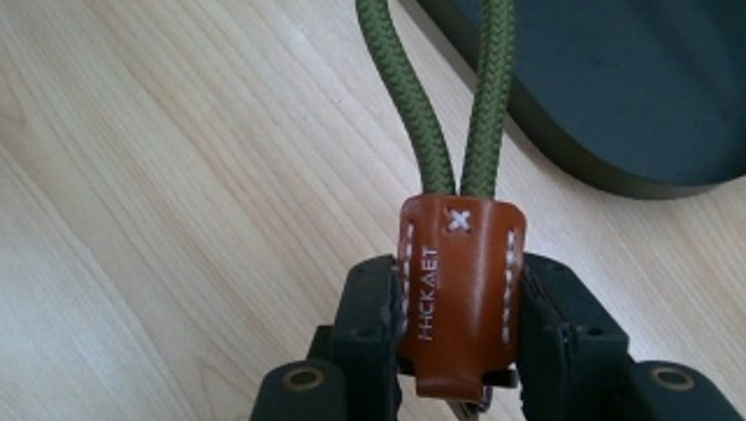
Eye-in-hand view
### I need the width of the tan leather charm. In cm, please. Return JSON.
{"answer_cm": 2.1}

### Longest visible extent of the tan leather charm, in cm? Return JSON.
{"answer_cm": 3.7}

